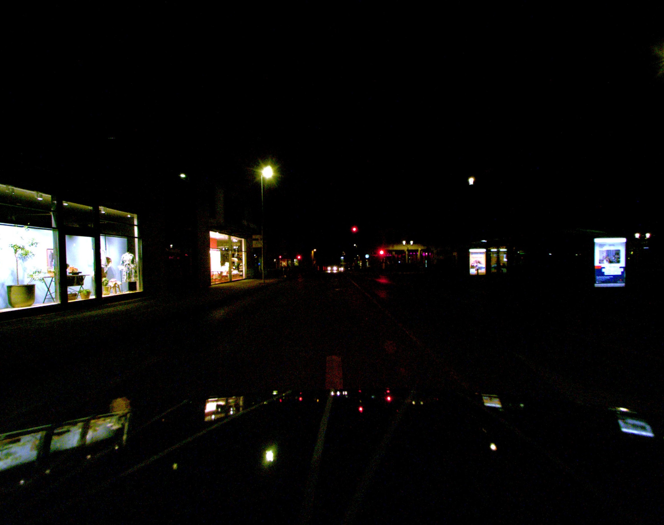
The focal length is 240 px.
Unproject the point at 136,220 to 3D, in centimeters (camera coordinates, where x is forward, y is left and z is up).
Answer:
(1020, 815, 174)

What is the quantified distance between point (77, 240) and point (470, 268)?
20.7 metres

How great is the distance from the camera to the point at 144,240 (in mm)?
10511

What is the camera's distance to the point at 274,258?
5334cm

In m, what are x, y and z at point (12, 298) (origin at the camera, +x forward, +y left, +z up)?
(6.53, 8.57, -0.98)

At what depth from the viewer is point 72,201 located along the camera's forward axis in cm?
775

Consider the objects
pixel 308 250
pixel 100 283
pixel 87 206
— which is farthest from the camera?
pixel 308 250

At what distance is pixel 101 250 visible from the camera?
941 cm

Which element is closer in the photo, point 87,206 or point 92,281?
point 87,206

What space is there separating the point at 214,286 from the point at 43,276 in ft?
27.8

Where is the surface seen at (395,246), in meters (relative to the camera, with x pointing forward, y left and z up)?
(38.49, -9.98, 2.45)

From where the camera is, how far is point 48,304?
7.71 m

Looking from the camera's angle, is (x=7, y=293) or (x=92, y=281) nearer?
(x=7, y=293)

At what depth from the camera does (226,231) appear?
16402 millimetres

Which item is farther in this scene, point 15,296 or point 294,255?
point 294,255

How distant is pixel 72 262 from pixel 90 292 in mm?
1250

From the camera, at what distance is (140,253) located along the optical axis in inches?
401

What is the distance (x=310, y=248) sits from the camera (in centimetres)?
6431

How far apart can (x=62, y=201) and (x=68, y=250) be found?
182 centimetres

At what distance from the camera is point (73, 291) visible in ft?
27.7

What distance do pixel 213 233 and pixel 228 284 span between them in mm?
3717

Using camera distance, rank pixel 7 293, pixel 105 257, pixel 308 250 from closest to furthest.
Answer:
pixel 7 293, pixel 105 257, pixel 308 250

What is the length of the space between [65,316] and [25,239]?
8.27 ft
